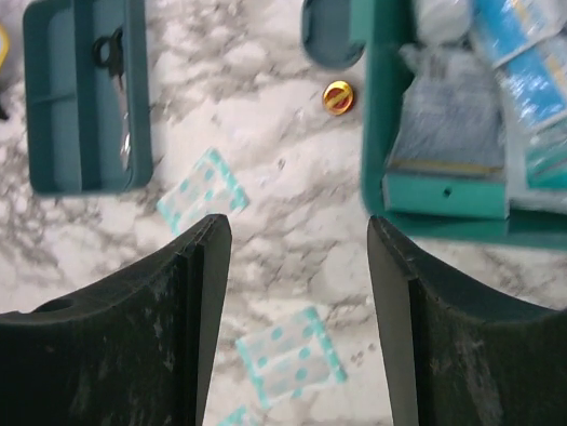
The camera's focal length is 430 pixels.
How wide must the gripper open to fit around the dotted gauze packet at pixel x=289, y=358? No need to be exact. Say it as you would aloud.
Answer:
sixty millimetres
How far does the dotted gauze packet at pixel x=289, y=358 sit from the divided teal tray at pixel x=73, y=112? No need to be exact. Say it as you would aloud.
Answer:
three hundred fifty-one millimetres
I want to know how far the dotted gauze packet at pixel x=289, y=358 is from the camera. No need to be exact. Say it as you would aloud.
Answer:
three hundred sixty-five millimetres
